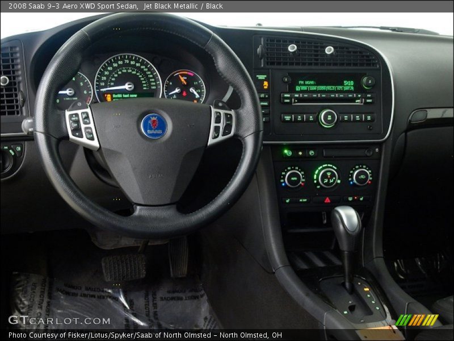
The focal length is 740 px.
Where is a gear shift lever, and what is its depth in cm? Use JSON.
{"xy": [347, 238], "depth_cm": 134.0}
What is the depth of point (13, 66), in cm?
128.7
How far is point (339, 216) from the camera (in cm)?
135.6
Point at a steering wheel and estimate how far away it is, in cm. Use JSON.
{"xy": [148, 134], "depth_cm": 119.6}
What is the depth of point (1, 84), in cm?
128.3
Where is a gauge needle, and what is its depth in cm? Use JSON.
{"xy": [120, 87], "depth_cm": 130.9}
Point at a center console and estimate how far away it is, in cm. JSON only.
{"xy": [325, 157], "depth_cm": 144.0}
